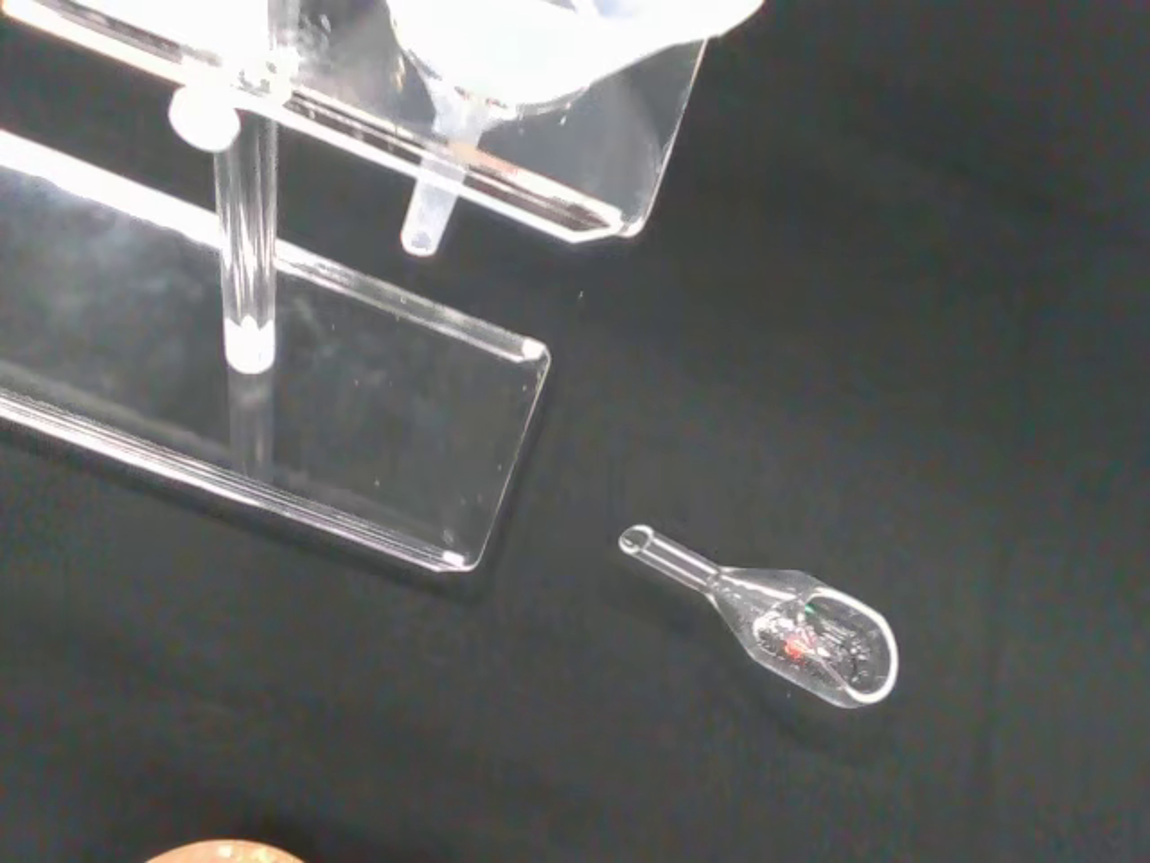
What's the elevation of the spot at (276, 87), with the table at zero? 182 millimetres
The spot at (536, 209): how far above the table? 183 millimetres
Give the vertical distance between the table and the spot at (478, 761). 0 millimetres
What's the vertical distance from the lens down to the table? 361 millimetres
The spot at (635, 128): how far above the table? 187 millimetres
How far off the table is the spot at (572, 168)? 187 millimetres
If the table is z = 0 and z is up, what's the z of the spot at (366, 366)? 0 millimetres
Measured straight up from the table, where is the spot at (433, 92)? 187 millimetres
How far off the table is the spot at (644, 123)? 187 millimetres
